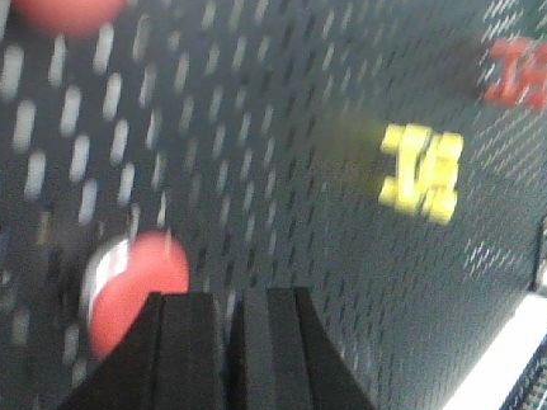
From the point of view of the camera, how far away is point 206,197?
0.829 feet

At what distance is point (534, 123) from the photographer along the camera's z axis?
24.62 inches

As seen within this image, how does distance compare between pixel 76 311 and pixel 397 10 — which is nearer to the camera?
pixel 76 311

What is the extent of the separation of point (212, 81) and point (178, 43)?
0.95 inches

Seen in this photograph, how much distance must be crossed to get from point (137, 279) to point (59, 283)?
0.029 m

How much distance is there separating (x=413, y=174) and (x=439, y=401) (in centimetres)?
30.6

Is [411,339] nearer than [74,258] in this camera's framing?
No

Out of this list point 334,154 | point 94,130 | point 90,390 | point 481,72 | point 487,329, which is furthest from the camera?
point 487,329

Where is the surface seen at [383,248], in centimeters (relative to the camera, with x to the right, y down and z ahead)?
(7.0, 2.7, 40.8)

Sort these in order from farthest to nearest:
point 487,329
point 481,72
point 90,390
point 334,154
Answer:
point 487,329 > point 481,72 > point 334,154 > point 90,390

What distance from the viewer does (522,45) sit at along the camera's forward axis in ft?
1.542

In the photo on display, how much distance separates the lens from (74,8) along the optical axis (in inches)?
6.33

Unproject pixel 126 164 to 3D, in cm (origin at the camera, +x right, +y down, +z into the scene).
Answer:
(-5.1, -1.4, 21.4)

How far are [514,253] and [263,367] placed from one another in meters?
0.637

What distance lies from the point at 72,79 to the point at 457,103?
0.327 meters

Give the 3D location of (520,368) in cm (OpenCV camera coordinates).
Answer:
(25.1, 16.6, 67.3)

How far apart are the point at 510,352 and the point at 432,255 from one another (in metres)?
0.259

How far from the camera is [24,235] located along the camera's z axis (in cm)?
18.8

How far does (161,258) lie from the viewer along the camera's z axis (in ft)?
0.667

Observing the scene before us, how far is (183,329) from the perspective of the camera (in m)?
0.096

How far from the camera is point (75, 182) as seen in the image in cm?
19.9

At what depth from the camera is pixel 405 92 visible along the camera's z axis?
0.379 meters

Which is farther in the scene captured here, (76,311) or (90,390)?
(76,311)
